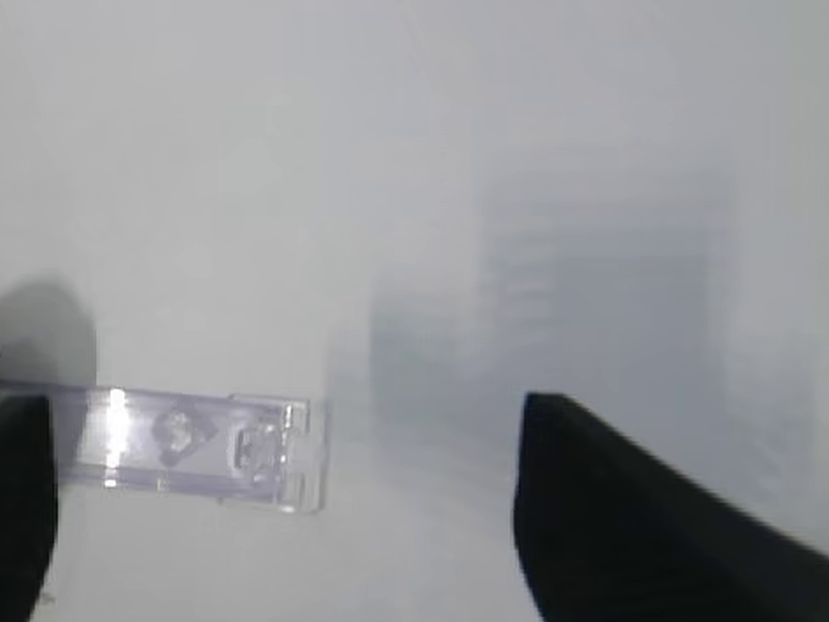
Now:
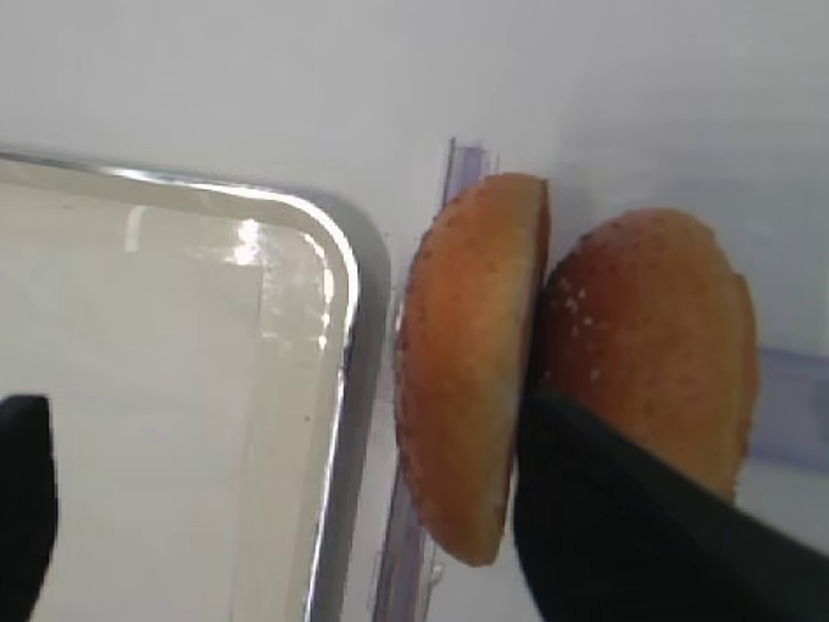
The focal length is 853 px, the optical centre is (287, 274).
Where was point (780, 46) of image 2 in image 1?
[108, 156]
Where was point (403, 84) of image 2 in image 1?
out of view
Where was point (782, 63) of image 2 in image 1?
[110, 169]
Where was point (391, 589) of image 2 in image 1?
out of view
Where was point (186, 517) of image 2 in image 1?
out of view
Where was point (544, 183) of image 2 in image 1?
out of view
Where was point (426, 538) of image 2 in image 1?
out of view
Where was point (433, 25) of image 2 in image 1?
out of view
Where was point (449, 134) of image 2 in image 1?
out of view
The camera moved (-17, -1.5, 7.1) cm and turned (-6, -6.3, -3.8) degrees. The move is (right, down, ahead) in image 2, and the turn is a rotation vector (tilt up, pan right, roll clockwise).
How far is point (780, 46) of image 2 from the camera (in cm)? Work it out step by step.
Same point in image 1: (108, 156)
Lens distortion: small
With the camera's turn undone = (108, 156) rotated by (6, 6.3, 3.8) degrees = (213, 57)
Parallax in x = 213 - 780 = -567 px
Pixels from centre = 213 - 287 = -74 px
Depth = (focal length · move right - pixels from centre · move ahead) / parallax = (853 · (-17) - (-74) · 7.1) / (-567) = (-14501 - (-525.4)) / (-567) = -13975.6 / (-567) = 24.6 cm
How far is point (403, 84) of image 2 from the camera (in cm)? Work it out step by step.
Same point in image 1: out of view, so can't triangulate
Depth ≈ 26.9 cm
